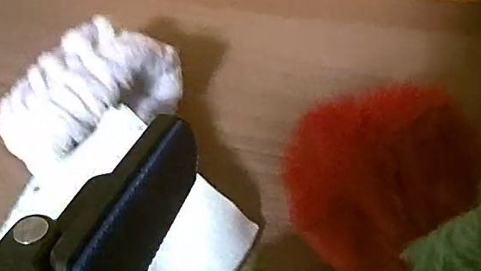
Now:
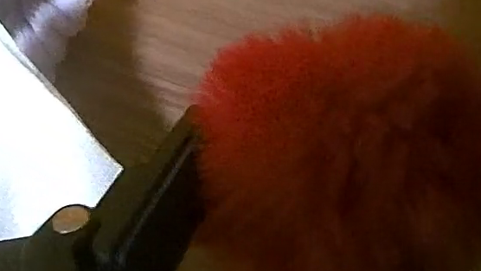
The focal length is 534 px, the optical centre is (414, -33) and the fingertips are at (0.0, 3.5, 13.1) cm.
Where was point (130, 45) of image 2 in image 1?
[207, 121]
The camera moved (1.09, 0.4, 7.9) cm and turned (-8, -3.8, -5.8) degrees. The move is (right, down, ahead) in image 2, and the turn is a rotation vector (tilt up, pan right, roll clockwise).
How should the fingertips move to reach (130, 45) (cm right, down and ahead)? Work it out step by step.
Match in image 1: (207, 121)
Lens distortion: too large to triangulate
Depth ≈ 15.8 cm
Right of the camera ≈ -9.4 cm
Down from the camera ≈ 2.6 cm
Offset = (right, down, depth) − fingertips = (-9.4, 2.6, 15.8) − (0.0, 3.5, 13.1) = (-9.4, -0.9, 2.7) cm
Between the fingers? no
